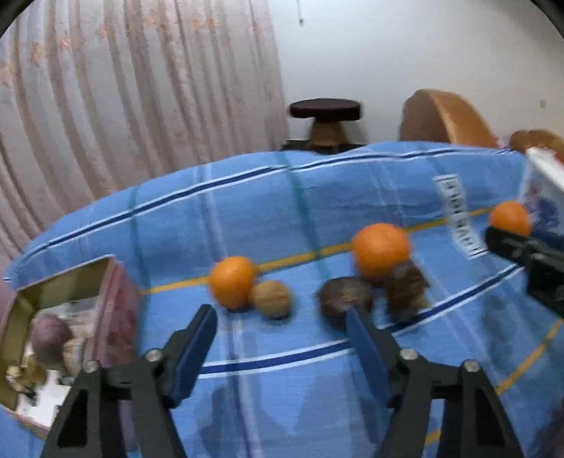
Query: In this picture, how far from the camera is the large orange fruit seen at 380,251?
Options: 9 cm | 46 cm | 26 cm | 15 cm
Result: 15 cm
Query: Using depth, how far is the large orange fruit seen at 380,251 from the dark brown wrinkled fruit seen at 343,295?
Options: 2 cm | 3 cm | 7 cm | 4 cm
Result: 4 cm
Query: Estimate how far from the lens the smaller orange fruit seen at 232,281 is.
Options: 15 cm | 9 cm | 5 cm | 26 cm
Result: 15 cm
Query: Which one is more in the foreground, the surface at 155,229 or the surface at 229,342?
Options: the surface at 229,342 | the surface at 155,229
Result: the surface at 229,342
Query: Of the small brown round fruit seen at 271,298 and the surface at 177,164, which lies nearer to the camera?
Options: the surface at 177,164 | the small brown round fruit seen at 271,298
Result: the small brown round fruit seen at 271,298
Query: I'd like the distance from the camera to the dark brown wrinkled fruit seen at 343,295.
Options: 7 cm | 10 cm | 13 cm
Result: 13 cm
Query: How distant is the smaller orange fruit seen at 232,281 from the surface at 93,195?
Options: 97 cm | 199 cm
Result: 97 cm
